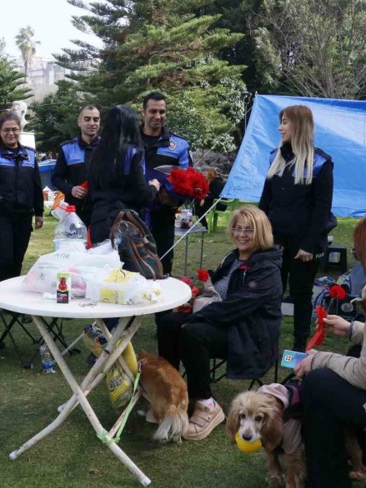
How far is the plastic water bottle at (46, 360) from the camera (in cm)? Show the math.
Endpoints: (45, 343), (48, 373)
Actual size ~ 20.4 cm
Apparent size = sqrt((48 - 45)**2 + (373 - 343)**2) = 30 px
Focal length ~ 570 px
Depth = focal length * actual size / apparent size = 570 * 20.4 / 30 = 387.6 cm
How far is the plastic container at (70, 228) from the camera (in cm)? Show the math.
Endpoints: (70, 205), (70, 251)
Actual size ~ 28.0 cm
Apparent size = 251 - 205 = 46 px
Depth = focal length * actual size / apparent size = 570 * 28.0 / 46 = 347.0 cm
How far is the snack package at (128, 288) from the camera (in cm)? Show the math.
Endpoints: (85, 283), (161, 289)
Actual size ~ 33.3 cm
Apparent size = sqrt((161 - 85)**2 + (289 - 283)**2) = 76 px
Depth = focal length * actual size / apparent size = 570 * 33.3 / 76 = 249.8 cm
